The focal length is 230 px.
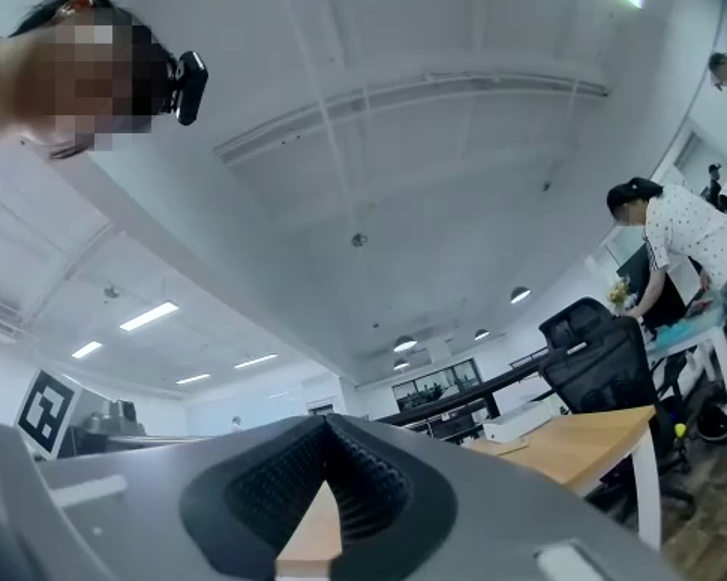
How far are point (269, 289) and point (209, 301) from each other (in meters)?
1.902

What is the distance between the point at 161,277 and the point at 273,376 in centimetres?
385.3

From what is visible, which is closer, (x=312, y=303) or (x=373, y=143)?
(x=373, y=143)

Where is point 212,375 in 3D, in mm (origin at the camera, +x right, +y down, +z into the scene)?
(-3918, 2211, 4873)

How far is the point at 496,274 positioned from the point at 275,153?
5.811m

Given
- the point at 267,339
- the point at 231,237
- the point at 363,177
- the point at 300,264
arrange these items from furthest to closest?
the point at 267,339 > the point at 300,264 > the point at 363,177 > the point at 231,237

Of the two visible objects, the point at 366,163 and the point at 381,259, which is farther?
the point at 381,259

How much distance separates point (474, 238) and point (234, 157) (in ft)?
14.270

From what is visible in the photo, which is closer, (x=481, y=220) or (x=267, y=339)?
(x=481, y=220)

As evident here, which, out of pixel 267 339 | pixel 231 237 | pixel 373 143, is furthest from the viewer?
pixel 267 339

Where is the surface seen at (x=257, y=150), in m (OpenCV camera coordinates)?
(-1.000, -1.405, 1.897)

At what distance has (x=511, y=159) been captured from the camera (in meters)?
3.130

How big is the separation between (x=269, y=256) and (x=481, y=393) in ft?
7.866

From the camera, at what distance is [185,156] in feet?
4.212

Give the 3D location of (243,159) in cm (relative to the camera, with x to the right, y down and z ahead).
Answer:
(-115.4, -134.3, 191.5)

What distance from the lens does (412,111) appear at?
2.242 metres

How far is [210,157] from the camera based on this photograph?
1.642 metres

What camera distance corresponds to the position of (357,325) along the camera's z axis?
217.49 inches

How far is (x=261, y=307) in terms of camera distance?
2004mm

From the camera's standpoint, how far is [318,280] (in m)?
4.033

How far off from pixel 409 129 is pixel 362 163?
0.710m

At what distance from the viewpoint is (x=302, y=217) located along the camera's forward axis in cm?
294.5

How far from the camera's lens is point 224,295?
5.407ft
